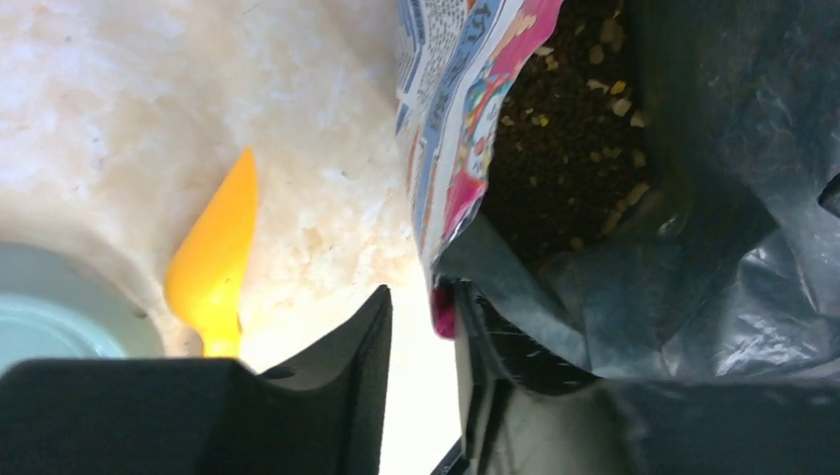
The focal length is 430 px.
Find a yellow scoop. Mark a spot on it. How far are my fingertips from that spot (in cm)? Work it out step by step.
Where the fingertips would meet: pixel (427, 293), depth ≈ 14.9 cm
Yellow scoop: pixel (205, 272), depth ≈ 24.2 cm
Ahead = object depth - fingertip depth = 24.2 - 14.9 = 9.3 cm
Right of the fingertips ≈ -12.6 cm
Down from the fingertips ≈ 0.1 cm
Total distance = √(ahead² + right² + down²) = √(9.3² + (-12.6)² + 0.1²) = 15.7 cm
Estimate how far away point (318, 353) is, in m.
0.09
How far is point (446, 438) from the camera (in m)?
0.45
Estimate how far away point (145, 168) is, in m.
0.26
